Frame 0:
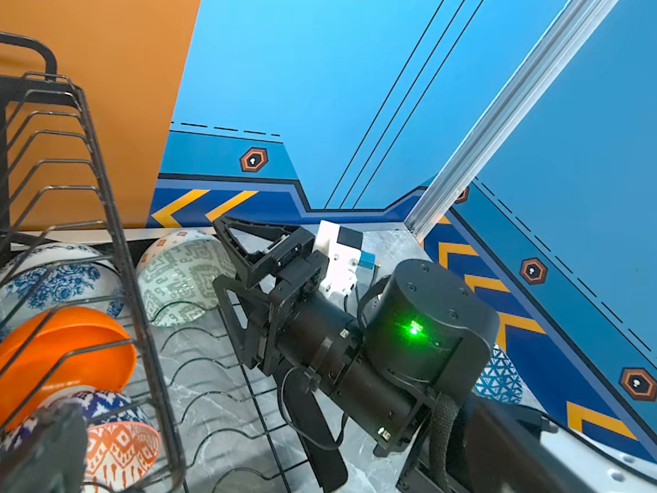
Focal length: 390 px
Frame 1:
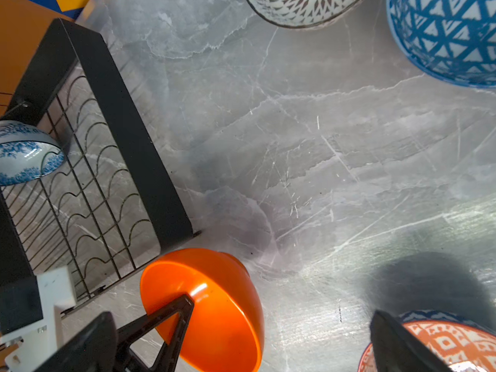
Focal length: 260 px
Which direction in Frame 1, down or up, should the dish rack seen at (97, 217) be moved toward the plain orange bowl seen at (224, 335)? down
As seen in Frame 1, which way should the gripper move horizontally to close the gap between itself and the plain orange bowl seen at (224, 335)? left
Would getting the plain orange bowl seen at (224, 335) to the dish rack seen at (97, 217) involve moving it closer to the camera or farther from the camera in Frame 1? farther
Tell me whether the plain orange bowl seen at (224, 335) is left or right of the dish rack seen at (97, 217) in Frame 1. right
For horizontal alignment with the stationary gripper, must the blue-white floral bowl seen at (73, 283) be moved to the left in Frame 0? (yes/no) No
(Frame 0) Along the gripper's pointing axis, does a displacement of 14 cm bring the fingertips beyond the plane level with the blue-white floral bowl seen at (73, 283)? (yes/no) No
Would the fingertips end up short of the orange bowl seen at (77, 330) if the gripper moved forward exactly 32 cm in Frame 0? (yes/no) No
